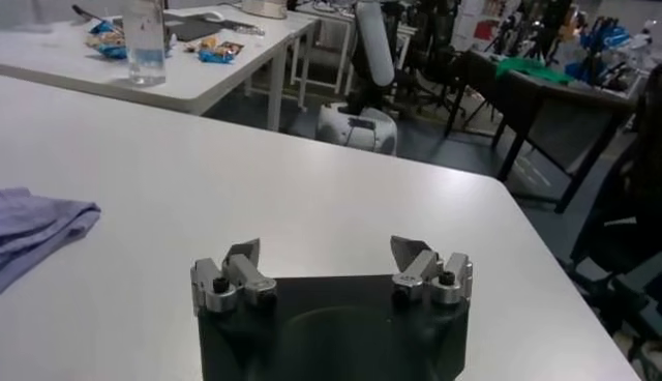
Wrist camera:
The shirt at (36, 229) or the surface at (31, 117): which one is farther away from the camera? Use a full sentence.
Of the shirt at (36, 229) and the surface at (31, 117), the one with the larger depth is the surface at (31, 117).
Work out which of the surface at (440, 143) and the surface at (415, 224) is closer to the camera. Use a full sentence.
For the surface at (440, 143) versus the surface at (415, 224), closer to the camera is the surface at (415, 224).
Depth to the surface at (644, 58), please. Use a full sentence.
The camera sees the surface at (644, 58) at a depth of 5.88 m.
distance camera the surface at (411, 26)
Use a full sentence.
The camera sees the surface at (411, 26) at a depth of 3.88 m.
